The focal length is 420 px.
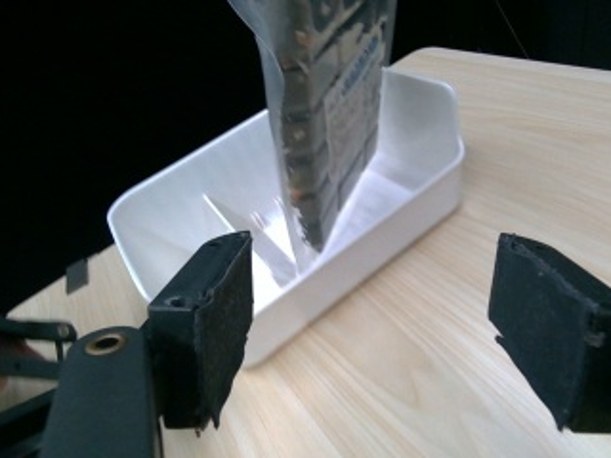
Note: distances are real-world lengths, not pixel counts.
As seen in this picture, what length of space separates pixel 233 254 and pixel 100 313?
34.3 cm

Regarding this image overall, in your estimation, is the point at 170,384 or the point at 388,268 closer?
the point at 170,384

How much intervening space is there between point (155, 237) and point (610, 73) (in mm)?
439

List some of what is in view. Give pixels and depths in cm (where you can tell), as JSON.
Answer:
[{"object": "packet", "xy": [335, 105], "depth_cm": 23.0}, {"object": "white bin", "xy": [424, 186]}]

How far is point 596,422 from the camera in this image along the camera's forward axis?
68 mm

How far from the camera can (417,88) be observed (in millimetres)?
305

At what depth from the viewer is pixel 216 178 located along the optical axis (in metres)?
0.35

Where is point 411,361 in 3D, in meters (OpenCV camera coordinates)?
(0.062, 0.078, 0.239)

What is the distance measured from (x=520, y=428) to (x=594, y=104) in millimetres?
303

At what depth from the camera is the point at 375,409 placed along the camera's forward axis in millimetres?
228

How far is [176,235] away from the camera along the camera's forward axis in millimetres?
353

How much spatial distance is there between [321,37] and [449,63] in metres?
0.36

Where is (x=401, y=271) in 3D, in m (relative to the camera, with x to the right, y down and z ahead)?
(0.069, 0.030, 0.291)

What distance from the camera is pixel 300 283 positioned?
9.95 inches

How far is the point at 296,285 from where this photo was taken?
252mm

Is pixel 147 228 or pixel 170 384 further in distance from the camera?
pixel 147 228

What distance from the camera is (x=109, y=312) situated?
37.8cm

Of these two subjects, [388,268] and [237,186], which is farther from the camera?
[237,186]
